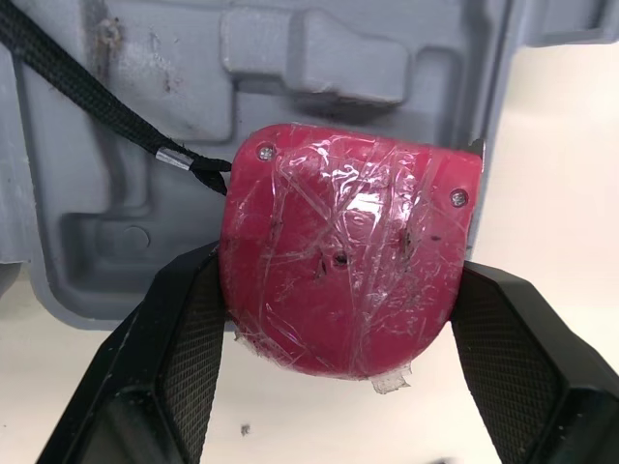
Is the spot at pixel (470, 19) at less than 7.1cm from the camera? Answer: No.
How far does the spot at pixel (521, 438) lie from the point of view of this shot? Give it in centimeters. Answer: Roughly 6.7cm.
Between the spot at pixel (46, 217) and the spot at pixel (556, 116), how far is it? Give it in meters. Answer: Roughly 0.145m.
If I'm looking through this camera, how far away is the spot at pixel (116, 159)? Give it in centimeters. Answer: Roughly 9.6cm.
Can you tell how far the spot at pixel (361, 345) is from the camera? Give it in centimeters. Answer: Roughly 8.5cm.
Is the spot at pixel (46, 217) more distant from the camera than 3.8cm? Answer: Yes.
